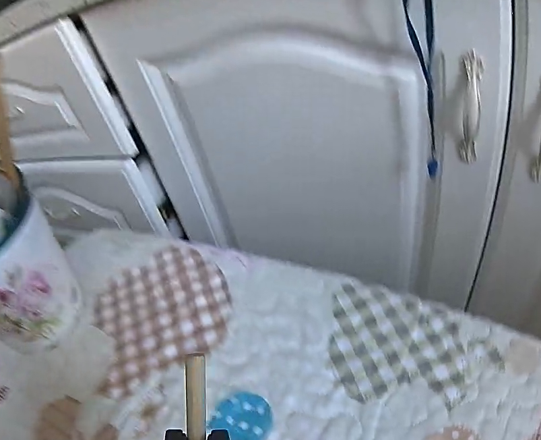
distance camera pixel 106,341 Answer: roughly 12.1 inches
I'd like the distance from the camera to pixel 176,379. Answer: roughly 10.7 inches
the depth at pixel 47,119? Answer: roughly 21.6 inches
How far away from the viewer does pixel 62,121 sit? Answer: roughly 21.3 inches
